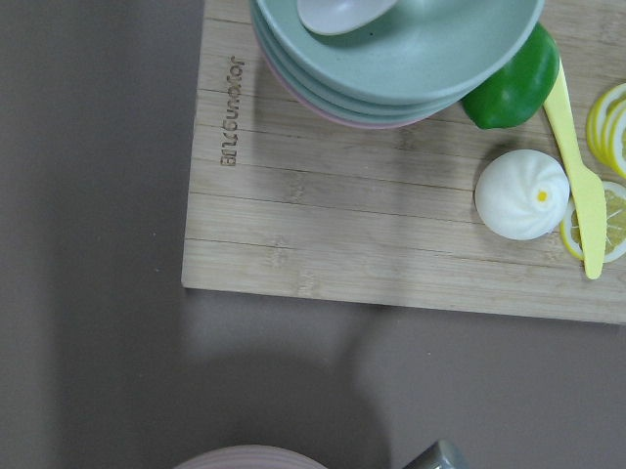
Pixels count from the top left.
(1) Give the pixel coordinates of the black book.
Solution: No black book visible.
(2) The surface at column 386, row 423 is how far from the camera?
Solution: 343 millimetres.
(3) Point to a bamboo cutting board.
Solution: column 342, row 255
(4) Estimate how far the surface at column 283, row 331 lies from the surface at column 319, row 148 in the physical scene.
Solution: 134 millimetres.
